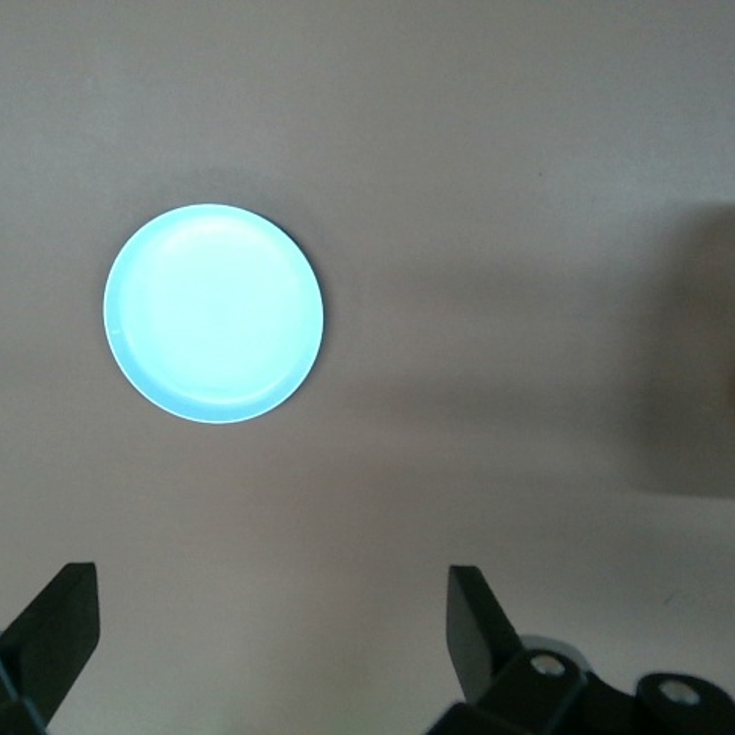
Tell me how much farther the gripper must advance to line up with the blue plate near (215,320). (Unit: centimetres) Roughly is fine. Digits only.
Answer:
35
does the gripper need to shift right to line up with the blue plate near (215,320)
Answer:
No.
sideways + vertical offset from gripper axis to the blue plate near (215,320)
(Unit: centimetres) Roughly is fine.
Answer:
left by 7, up by 8
